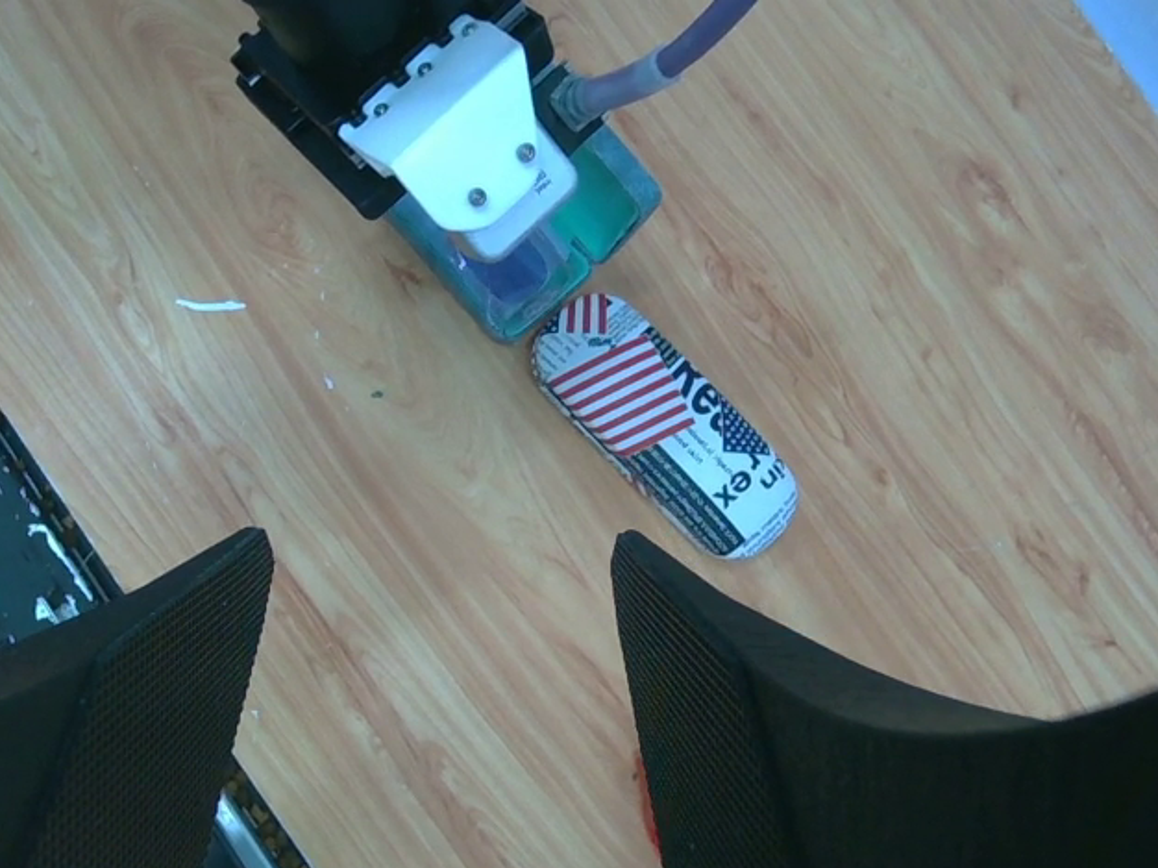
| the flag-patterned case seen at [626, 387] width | 6.3 cm |
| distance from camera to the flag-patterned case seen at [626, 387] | 39.8 cm |
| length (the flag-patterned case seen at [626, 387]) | 15.8 cm |
